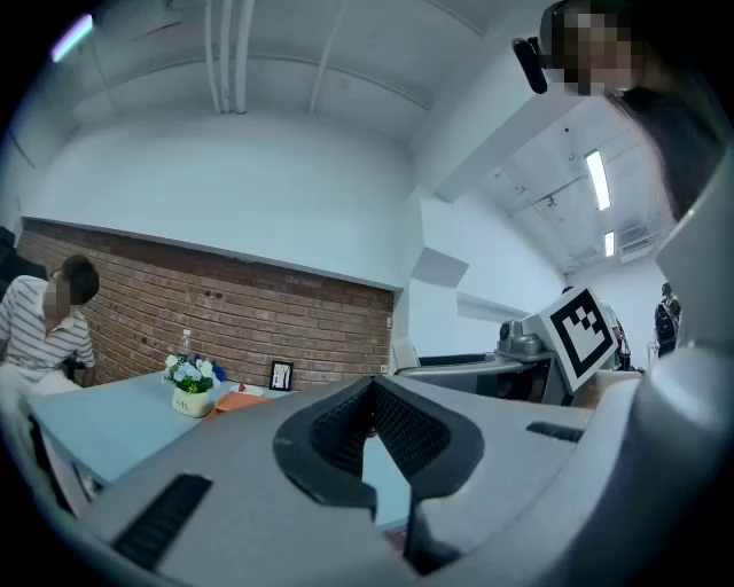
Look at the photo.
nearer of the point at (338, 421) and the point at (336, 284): the point at (338, 421)
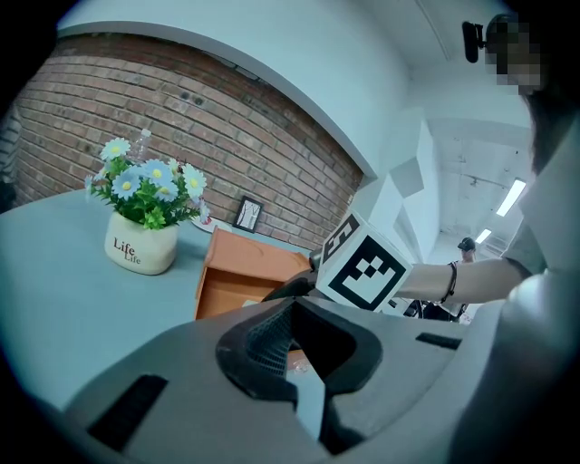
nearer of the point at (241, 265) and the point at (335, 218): the point at (241, 265)
